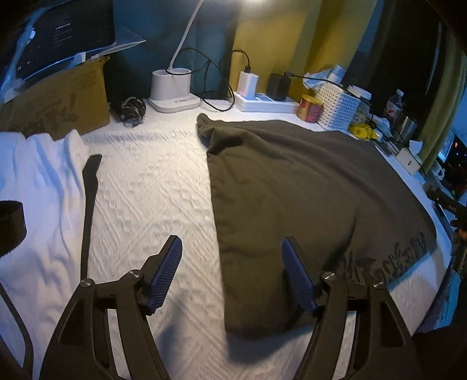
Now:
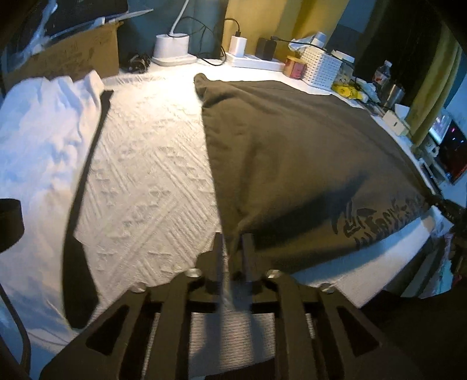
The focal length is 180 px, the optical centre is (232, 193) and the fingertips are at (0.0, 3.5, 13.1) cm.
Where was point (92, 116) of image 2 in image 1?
[75, 203]
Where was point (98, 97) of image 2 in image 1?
[80, 175]
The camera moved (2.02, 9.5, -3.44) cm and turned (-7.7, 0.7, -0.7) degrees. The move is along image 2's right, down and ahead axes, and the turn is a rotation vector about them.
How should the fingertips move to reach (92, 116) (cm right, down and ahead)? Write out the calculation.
Match in image 1: (75, 203)
Lens distortion: too large to triangulate
Depth ≈ 16.3 cm
Right of the camera ≈ -18.2 cm
Down from the camera ≈ -9.9 cm
From the fingertips = (right, down, depth) − fingertips = (-18.2, -9.9, 16.3) − (0.0, 3.5, 13.1) = (-18.2, -13.4, 3.2) cm
Would closing now pinch that exact spot? no
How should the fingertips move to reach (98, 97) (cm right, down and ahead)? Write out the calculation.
Match in image 1: (80, 175)
Lens distortion: too large to triangulate
Depth ≈ 17.6 cm
Right of the camera ≈ -19.3 cm
Down from the camera ≈ -13.7 cm
From the fingertips = (right, down, depth) − fingertips = (-19.3, -13.7, 17.6) − (0.0, 3.5, 13.1) = (-19.3, -17.2, 4.5) cm
Would closing now pinch that exact spot? no
